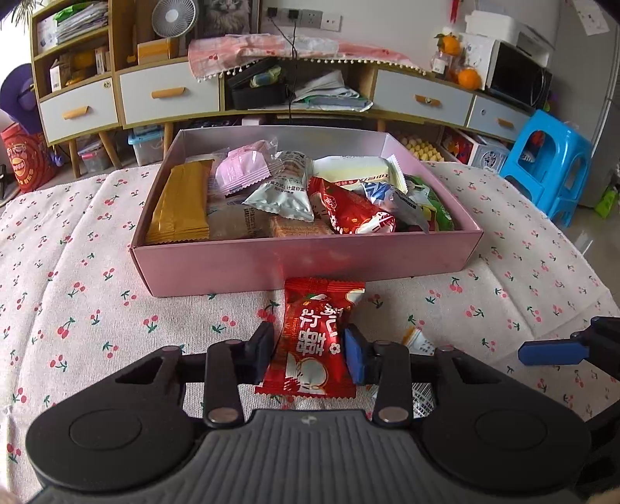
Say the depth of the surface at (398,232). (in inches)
7.3 in

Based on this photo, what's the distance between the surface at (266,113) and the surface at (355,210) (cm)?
90.7 cm

